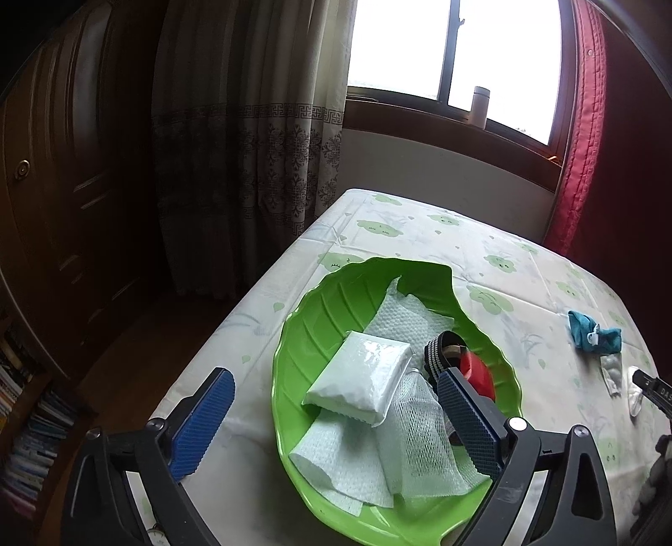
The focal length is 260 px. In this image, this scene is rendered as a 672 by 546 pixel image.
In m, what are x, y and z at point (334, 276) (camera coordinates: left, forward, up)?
(0.002, 0.217, 0.017)

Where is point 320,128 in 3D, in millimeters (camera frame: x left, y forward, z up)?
(56, 712, 543)

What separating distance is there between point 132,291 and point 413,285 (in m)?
1.256

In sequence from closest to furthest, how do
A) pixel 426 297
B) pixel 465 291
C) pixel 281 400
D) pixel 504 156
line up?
1. pixel 281 400
2. pixel 426 297
3. pixel 465 291
4. pixel 504 156

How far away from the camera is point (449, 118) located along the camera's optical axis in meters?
0.650

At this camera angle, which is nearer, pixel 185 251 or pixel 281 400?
pixel 281 400

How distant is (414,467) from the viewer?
117mm

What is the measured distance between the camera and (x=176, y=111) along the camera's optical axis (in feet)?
2.025

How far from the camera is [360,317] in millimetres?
232

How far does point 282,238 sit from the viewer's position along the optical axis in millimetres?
913

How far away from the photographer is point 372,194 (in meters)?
0.511

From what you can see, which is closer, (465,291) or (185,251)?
(465,291)

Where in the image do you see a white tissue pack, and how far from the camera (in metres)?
(357,374), 0.160 metres

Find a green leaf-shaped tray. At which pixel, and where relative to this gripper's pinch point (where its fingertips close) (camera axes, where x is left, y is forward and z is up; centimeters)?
[332, 303], offset (0.4, 8.8, 2.9)

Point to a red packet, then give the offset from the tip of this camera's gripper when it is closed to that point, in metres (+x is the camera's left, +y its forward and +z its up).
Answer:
(477, 372), offset (-0.097, 0.025, -0.018)

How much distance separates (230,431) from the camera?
0.149 metres

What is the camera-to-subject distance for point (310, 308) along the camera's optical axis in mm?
195

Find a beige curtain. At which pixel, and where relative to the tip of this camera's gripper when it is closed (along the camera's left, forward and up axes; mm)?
(252,147), offset (291, 621, 544)

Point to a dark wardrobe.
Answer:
[63, 189]

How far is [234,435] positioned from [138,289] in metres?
1.225

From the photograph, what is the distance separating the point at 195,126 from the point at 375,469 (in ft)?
3.389

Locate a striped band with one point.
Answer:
(434,349)

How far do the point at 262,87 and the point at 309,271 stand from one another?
751 millimetres
